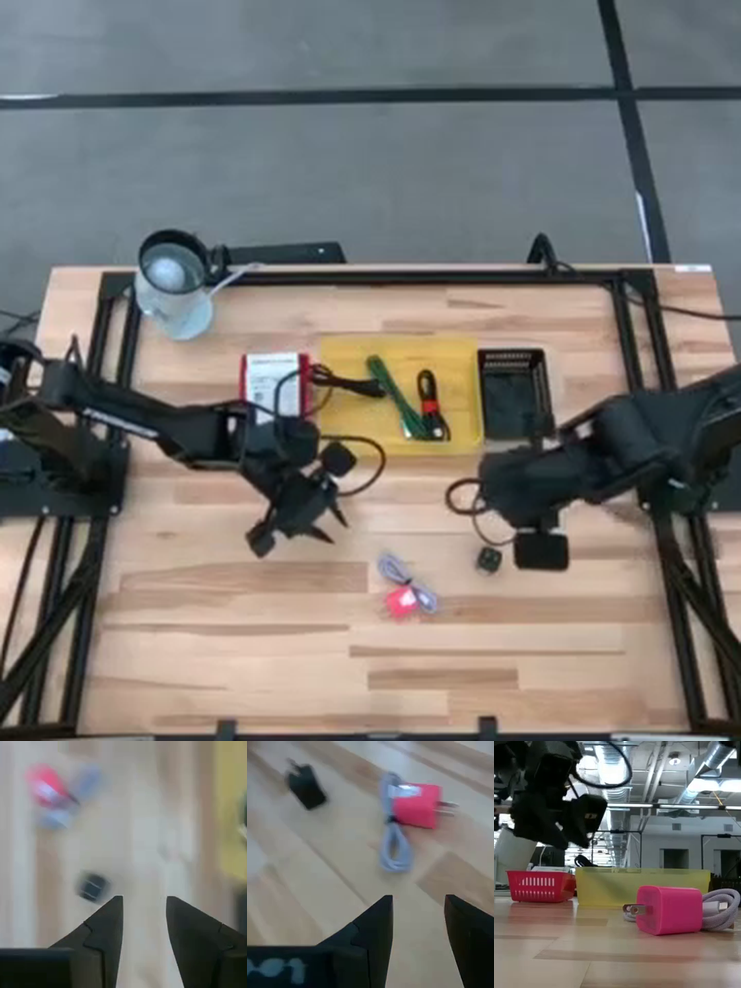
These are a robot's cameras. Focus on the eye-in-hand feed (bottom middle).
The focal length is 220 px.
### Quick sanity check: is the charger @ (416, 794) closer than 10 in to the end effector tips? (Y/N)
Y

